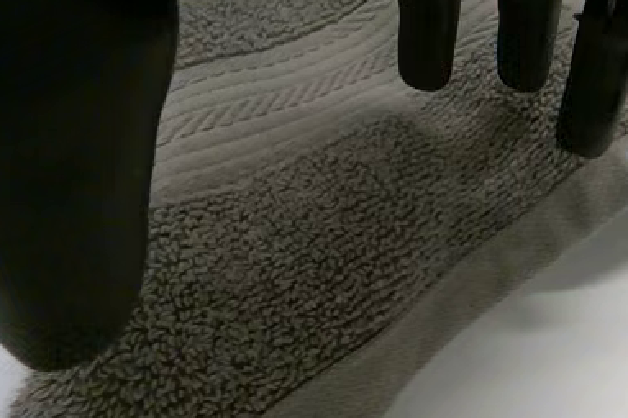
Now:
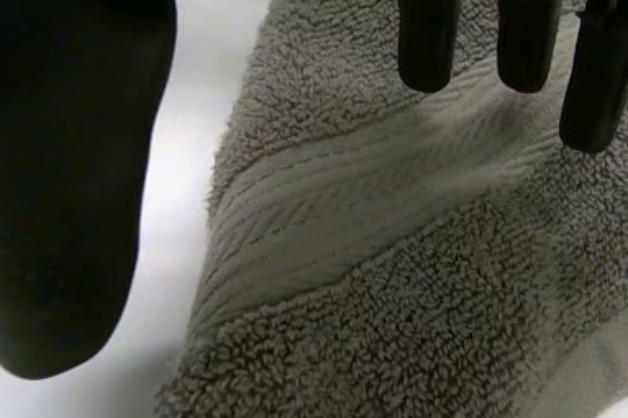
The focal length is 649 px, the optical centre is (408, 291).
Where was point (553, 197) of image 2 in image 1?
[458, 113]
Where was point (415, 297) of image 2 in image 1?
[313, 198]
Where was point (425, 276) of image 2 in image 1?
[325, 180]
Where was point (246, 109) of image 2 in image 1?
hidden
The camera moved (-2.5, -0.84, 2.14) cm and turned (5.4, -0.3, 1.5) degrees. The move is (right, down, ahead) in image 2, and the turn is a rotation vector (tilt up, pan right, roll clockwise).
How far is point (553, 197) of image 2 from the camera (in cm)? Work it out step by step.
Same point in image 1: (458, 113)
Lens distortion: small
Corrected for the turn = (458, 113) rotated by (-5.4, 0.3, -1.5) degrees = (457, 176)
Parallax in x = 457 - 553 = -96 px
Pixels from centre = 457 - 408 = 49 px
Depth = (focal length * move right - pixels from centre * move ahead) / parallax = (649 * (-2.5) - 49 * 2.14) / (-96) = (-1622.5 - 104.86) / (-96) = -1727.36 / (-96) = 18.0 cm
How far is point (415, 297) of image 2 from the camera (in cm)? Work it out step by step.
Same point in image 1: (313, 198)
Lens distortion: small
Corrected for the turn = (313, 198) rotated by (-5.4, 0.3, -1.5) degrees = (316, 262)
Parallax in x = 316 - 415 = -99 px
Pixels from centre = 316 - 408 = -92 px
Depth = (focal length * move right - pixels from centre * move ahead) / parallax = (649 * (-2.5) - (-92) * 2.14) / (-99) = (-1622.5 - (-196.88)) / (-99) = -1425.62 / (-99) = 14.4 cm
